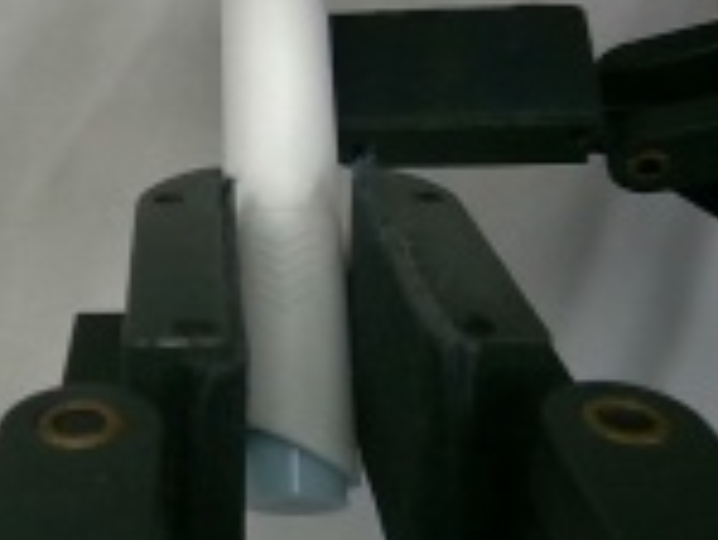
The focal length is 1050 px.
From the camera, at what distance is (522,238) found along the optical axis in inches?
7.92

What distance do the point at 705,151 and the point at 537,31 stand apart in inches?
1.09

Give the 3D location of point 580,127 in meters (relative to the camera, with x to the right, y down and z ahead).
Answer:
(0.028, -0.019, 0.141)

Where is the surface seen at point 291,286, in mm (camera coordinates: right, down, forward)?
(-6, 1, 92)

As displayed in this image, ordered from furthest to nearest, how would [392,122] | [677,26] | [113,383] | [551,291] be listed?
[677,26] > [551,291] > [392,122] > [113,383]

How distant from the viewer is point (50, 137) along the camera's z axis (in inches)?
7.10

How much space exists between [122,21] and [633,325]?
0.362 ft

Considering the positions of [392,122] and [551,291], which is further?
[551,291]

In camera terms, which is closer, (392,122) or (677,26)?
(392,122)

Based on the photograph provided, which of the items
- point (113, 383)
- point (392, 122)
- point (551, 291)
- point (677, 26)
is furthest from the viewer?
point (677, 26)

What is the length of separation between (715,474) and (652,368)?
5.40 inches

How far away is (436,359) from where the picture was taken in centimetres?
7.6

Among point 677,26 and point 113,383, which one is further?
point 677,26

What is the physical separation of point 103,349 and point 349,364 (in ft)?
0.070

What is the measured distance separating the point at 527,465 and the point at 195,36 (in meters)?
0.138

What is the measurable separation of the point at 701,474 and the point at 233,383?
0.097 ft

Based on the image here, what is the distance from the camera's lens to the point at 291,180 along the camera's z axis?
9.5cm

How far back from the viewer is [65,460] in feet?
0.212

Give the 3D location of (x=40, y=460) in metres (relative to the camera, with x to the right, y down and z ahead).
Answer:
(-0.020, 0.012, 0.064)

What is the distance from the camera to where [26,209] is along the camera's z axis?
17.5cm

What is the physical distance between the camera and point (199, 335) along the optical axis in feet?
0.244

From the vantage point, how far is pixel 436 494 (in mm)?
77

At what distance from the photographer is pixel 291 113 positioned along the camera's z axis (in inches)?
3.82
